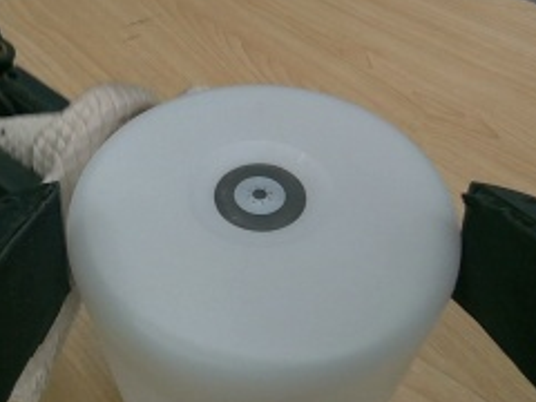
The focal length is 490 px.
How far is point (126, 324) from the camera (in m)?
0.075
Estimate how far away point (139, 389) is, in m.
0.085
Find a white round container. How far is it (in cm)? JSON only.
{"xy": [264, 242], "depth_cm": 8.2}
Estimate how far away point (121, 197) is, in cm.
8.8
